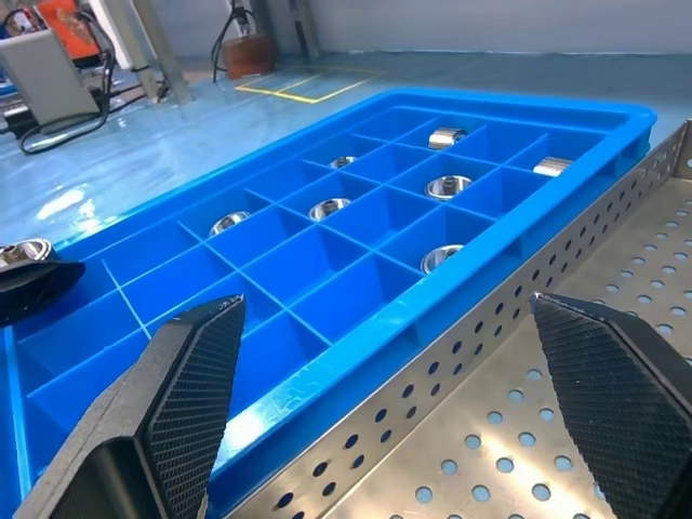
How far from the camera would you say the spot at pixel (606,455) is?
7.7 centimeters
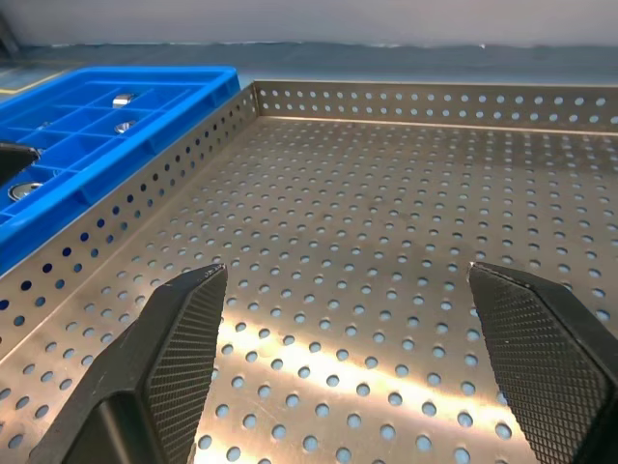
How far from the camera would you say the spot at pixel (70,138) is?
43.6 centimeters
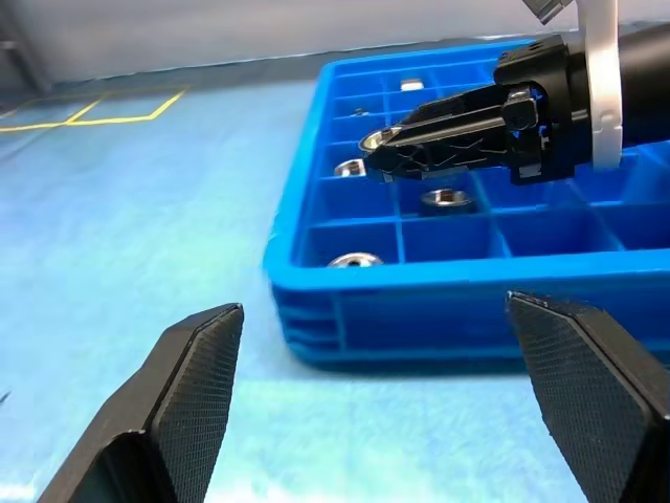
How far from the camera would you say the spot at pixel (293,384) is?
20.3 centimeters
